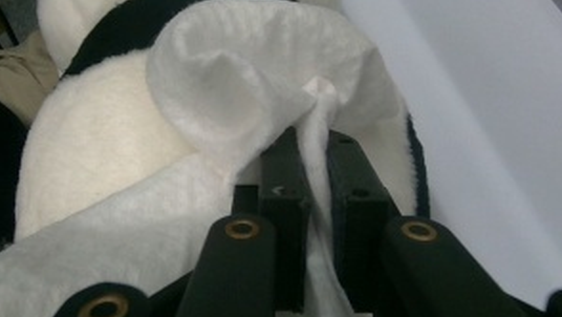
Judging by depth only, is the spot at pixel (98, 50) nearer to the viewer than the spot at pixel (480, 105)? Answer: yes
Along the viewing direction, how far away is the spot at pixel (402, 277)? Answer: 2.5 inches
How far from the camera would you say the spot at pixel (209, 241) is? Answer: 2.7 inches
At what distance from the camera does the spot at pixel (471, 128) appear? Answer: 9.2 inches
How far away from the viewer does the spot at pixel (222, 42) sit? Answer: 4.4 inches
